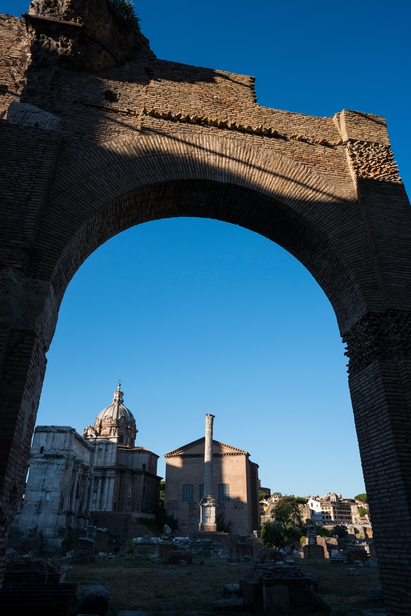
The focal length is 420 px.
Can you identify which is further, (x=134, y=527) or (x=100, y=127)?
(x=134, y=527)

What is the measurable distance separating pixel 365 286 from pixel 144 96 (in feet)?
15.7

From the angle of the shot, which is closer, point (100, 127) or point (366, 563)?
point (100, 127)

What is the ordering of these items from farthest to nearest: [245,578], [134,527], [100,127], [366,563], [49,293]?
[134,527], [366,563], [245,578], [100,127], [49,293]

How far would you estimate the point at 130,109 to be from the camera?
689 cm

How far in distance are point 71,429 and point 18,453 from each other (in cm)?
2594

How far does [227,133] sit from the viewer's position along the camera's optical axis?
23.3 feet

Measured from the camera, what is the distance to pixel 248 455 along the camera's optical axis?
40344mm

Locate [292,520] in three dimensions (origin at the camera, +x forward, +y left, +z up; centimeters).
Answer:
(3294, -676, -1658)

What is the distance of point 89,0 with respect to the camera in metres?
7.05

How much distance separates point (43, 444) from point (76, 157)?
2595 cm

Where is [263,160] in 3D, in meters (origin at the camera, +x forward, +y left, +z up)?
(7.00, -0.96, 2.44)

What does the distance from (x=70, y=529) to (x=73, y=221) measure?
25.6 metres

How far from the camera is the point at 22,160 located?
18.5ft

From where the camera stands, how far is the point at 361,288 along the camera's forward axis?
609 centimetres

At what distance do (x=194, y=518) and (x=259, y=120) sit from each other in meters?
38.2

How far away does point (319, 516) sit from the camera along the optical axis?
77.4m

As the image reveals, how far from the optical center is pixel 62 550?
68.8 ft

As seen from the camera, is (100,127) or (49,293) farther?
(100,127)

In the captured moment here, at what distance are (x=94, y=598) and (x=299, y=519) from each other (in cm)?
3081

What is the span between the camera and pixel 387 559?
4.93m

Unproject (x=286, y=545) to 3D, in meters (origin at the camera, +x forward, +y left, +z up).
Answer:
(25.09, -4.82, -14.10)

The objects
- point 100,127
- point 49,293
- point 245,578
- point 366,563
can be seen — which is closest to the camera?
point 49,293
